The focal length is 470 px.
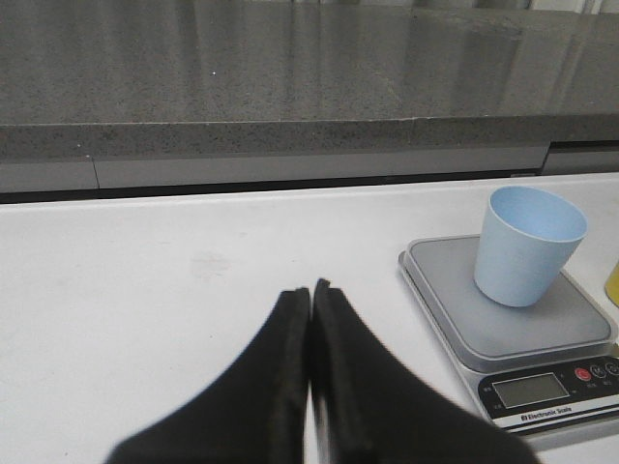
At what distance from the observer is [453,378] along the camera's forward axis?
0.387 m

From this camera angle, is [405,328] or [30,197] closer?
[405,328]

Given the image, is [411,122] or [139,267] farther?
[411,122]

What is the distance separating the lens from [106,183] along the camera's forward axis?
558 mm

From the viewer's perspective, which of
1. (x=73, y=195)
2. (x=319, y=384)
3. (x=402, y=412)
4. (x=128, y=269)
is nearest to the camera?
(x=402, y=412)

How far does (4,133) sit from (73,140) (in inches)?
2.50

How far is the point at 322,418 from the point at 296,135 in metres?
0.477

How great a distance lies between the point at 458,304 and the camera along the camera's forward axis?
0.408m

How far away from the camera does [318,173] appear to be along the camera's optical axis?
608 millimetres

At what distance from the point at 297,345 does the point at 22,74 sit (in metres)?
0.647

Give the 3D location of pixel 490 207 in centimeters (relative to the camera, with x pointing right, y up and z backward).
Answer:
(14.5, 0.3, -38.2)

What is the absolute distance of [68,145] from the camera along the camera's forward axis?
508mm

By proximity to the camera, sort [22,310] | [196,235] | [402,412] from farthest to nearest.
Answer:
[196,235] → [22,310] → [402,412]

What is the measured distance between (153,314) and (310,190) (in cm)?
25.8

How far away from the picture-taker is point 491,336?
38.2 centimetres

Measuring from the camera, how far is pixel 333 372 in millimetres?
82

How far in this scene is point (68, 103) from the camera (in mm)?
535

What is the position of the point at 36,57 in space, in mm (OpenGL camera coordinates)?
(-374, 209, -653)

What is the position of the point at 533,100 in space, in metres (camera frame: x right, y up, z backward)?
(0.303, 0.150, -0.649)

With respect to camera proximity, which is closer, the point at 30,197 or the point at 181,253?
the point at 181,253

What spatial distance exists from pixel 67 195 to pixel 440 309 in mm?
434

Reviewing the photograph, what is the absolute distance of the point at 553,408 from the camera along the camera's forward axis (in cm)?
35.0

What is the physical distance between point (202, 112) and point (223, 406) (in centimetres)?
50.8
